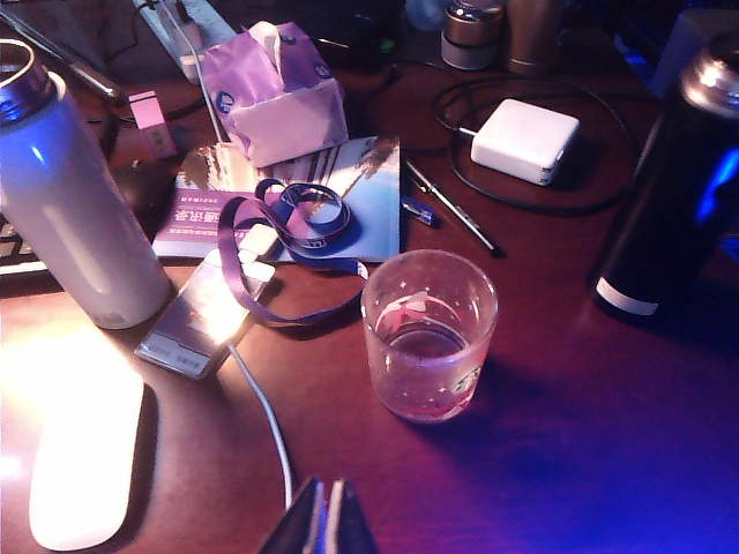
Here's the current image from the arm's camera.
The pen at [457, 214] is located 38.0cm from the end effector's fingertips.
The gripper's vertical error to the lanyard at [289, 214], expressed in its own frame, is 9.1cm down.
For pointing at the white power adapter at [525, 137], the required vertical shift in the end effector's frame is down.
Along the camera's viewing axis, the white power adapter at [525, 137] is 48.5cm out.
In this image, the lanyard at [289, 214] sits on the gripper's left.
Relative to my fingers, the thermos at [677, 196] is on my right.
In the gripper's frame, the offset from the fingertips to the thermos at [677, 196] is 17.7cm right, 2.6cm down and 22.3cm forward.
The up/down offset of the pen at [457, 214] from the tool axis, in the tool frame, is 9.2cm down.
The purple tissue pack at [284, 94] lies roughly 40.9cm from the fingertips.
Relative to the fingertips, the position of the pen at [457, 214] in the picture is higher.
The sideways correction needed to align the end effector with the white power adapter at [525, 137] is 14.0cm right.
